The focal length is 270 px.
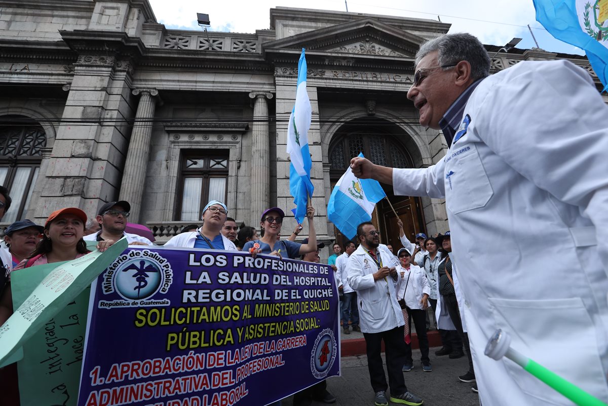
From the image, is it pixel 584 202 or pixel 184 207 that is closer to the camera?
pixel 584 202

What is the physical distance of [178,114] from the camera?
10.2 m

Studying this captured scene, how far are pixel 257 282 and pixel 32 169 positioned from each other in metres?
11.3

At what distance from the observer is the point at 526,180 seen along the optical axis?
948 mm

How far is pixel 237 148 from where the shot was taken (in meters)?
10.0

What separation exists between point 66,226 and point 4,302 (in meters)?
0.73

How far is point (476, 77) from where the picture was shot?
1388 millimetres

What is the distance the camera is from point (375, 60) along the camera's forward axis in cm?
1046

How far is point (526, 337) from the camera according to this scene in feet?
2.85

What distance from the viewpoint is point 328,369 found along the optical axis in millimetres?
3211

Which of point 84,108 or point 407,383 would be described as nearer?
point 407,383

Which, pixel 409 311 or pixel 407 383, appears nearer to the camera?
pixel 407 383

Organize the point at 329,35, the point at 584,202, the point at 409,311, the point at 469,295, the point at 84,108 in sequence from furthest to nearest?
the point at 329,35, the point at 84,108, the point at 409,311, the point at 469,295, the point at 584,202

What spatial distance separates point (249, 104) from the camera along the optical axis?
10.5 metres

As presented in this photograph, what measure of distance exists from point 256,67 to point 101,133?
562 centimetres

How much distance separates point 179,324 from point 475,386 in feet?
12.8

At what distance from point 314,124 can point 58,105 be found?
30.5 ft

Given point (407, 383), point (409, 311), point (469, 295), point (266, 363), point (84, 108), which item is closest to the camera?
point (469, 295)

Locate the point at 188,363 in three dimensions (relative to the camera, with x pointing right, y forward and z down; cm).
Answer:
(-86, 202, 119)

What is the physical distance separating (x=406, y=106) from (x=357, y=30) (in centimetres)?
354

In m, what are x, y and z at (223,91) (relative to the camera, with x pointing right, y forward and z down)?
(-2.94, 9.92, -4.06)

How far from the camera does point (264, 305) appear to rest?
262cm

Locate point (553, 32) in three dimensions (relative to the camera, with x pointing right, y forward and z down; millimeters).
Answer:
(2754, 3018, -1886)
